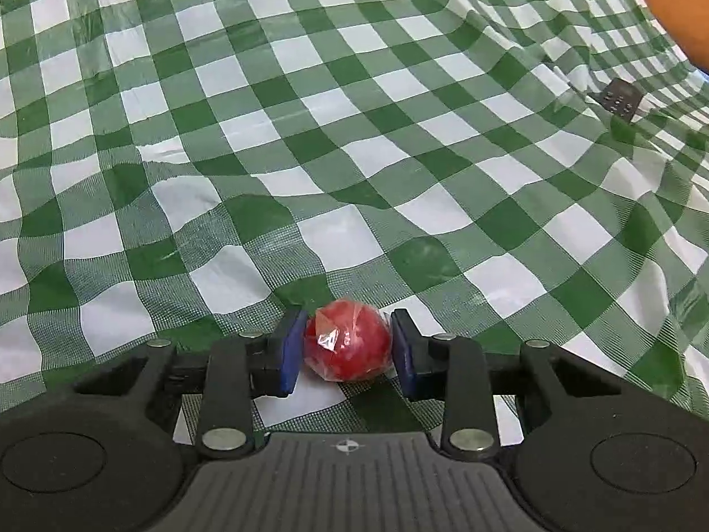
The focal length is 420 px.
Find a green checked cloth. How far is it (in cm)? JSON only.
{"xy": [297, 96], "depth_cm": 29.3}
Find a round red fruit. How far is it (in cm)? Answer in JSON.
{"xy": [347, 341], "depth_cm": 12.8}
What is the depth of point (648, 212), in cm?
20.6
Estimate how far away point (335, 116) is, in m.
0.286
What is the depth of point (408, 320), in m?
0.125
